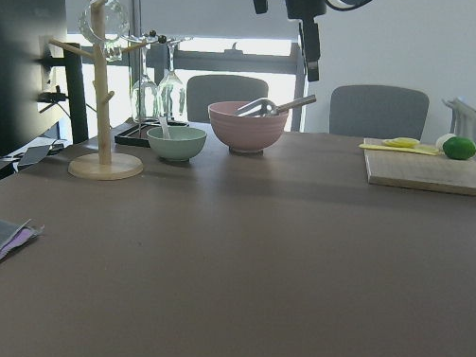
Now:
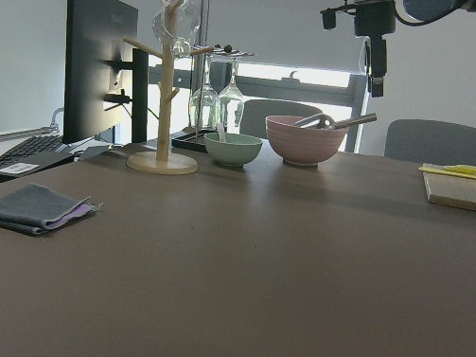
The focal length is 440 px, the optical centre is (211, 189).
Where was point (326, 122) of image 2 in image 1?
[268, 107]
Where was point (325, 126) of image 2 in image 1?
[267, 111]
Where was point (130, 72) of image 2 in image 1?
[62, 68]
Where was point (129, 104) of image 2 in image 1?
[65, 102]
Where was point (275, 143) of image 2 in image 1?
[220, 133]
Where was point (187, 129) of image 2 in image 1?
[130, 120]
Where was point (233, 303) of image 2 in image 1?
[184, 330]
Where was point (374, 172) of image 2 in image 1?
[318, 153]
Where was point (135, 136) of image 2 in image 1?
[76, 137]
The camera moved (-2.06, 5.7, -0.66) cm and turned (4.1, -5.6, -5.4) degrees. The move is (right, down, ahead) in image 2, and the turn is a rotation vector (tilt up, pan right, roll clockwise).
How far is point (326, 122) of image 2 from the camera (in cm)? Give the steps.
Same point in image 1: (268, 107)
Lens distortion: small
Without the rotation = (268, 107) rotated by (-4.1, 5.6, 5.4) degrees = (318, 146)
Parallax in y = 146 - 122 = 24 px
Pixels from centre = 146 - 189 = -43 px
Depth = (focal length × move down - pixels from centre × move ahead) / parallax = (440 × 5.7 - (-43) × (-0.66)) / 24 = (2508 - 28.38) / 24 = 2479.62 / 24 = 103.3 cm
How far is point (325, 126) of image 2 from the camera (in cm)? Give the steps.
Same point in image 1: (267, 111)
Lens distortion: small
Without the rotation = (267, 111) rotated by (-4.1, 5.6, 5.4) degrees = (316, 150)
Parallax in y = 150 - 126 = 24 px
Pixels from centre = 150 - 189 = -39 px
Depth = (focal length × move down - pixels from centre × move ahead) / parallax = (440 × 5.7 - (-39) × (-0.66)) / 24 = (2508 - 25.74) / 24 = 2482.26 / 24 = 103.4 cm
